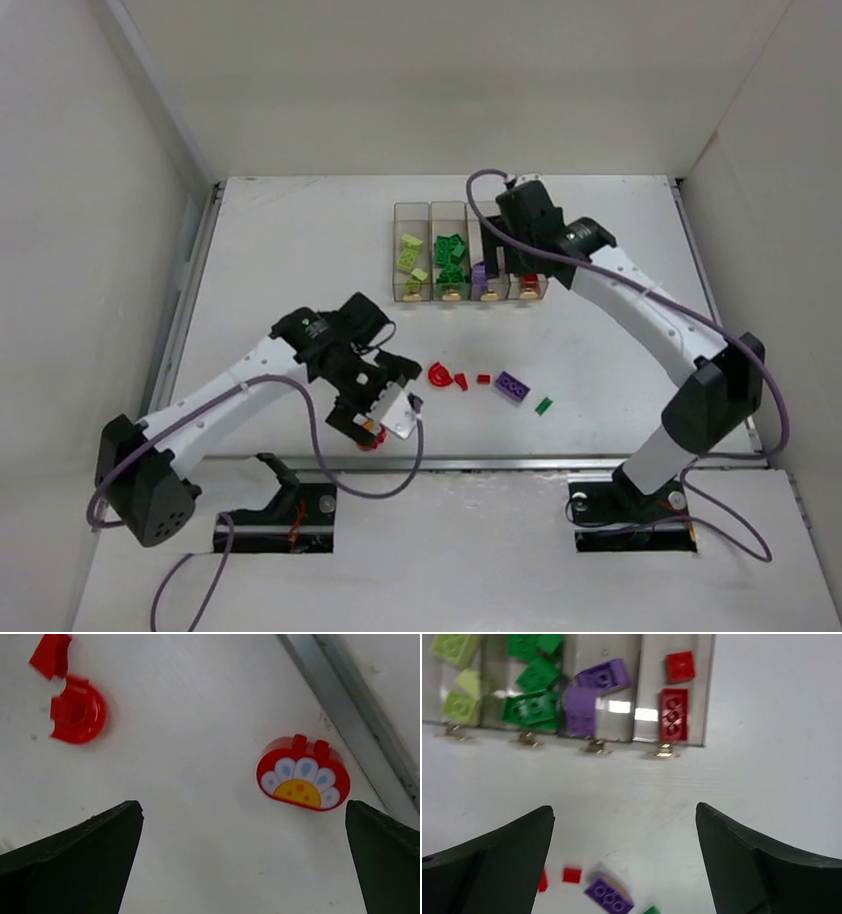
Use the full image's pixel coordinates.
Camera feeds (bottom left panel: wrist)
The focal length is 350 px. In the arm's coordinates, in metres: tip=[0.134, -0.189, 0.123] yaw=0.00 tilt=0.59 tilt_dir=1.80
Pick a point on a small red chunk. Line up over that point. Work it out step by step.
Small red chunk: at (51, 651)
Going straight down, the gripper lands at: (265, 756)
Error right in the image ≈ -0.153 m
Error up in the image ≈ 0.068 m
Image right, in the arm's axes = (cos(yaw), sin(yaw)) = (cos(0.00), sin(0.00)) = (1.000, 0.000)
Image up, in the arm's axes = (-sin(yaw), cos(yaw)) = (0.000, 1.000)
Move = error right * image right + error up * image up = -0.153 * (1.000, 0.000) + 0.068 * (0.000, 1.000) = (-0.153, 0.068) m
Goal = tip + move = (0.134, -0.189) + (-0.153, 0.068) = (-0.019, -0.121) m
Length of the move = sqrt((-0.153)^2 + 0.068^2) = 0.167 m
Lined up before moving (within 0.02 m)? 0.167 >= 0.02, so no
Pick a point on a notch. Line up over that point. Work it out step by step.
Notch: at (77, 711)
Going straight down, the gripper lands at: (265, 756)
Error right in the image ≈ -0.141 m
Error up in the image ≈ 0.025 m
Image right, in the arm's axes = (cos(yaw), sin(yaw)) = (cos(0.00), sin(0.00)) = (1.000, 0.000)
Image up, in the arm's axes = (-sin(yaw), cos(yaw)) = (0.000, 1.000)
Move = error right * image right + error up * image up = -0.141 * (1.000, 0.000) + 0.025 * (0.000, 1.000) = (-0.141, 0.025) m
Goal = tip + move = (0.134, -0.189) + (-0.141, 0.025) = (-0.007, -0.164) m
Length of the move = sqrt((-0.141)^2 + 0.025^2) = 0.143 m
Lined up before moving (within 0.02 m)? 0.143 >= 0.02, so no
